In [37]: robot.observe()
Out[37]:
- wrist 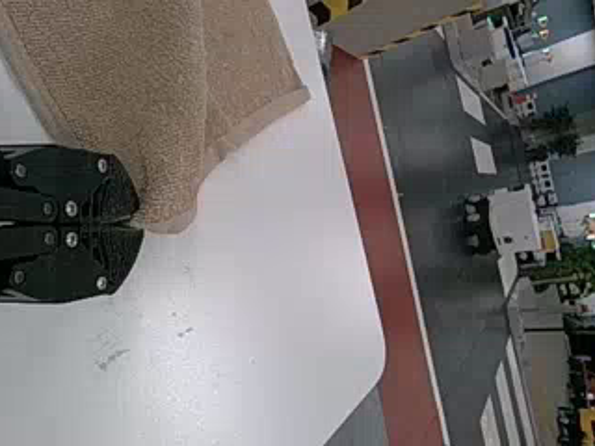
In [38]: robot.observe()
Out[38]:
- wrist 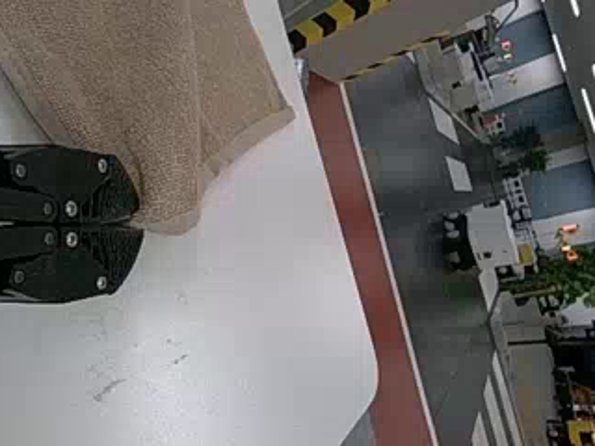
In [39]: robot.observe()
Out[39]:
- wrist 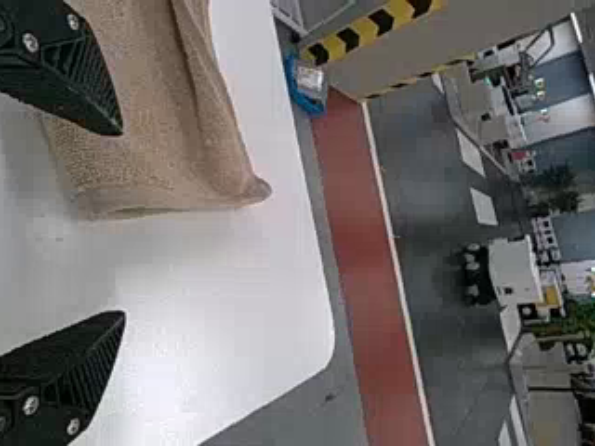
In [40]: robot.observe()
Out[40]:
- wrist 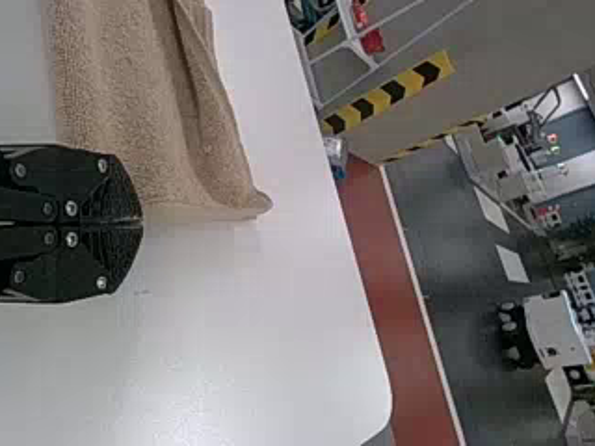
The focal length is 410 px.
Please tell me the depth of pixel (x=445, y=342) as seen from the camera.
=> About 2.95 meters
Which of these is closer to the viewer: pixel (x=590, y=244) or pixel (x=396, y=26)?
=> Pixel (x=396, y=26)
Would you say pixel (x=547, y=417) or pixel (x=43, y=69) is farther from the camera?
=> Pixel (x=547, y=417)
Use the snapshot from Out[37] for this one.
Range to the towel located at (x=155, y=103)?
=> About 0.22 meters
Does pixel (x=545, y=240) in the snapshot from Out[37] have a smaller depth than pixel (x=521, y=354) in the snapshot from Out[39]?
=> Nope
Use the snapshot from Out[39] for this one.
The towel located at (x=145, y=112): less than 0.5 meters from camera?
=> Yep
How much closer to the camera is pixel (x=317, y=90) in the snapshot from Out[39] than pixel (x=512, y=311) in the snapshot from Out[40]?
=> 2.42 meters
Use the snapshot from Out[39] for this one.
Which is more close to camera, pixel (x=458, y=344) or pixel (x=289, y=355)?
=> Pixel (x=289, y=355)
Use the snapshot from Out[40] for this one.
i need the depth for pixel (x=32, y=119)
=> About 0.21 meters
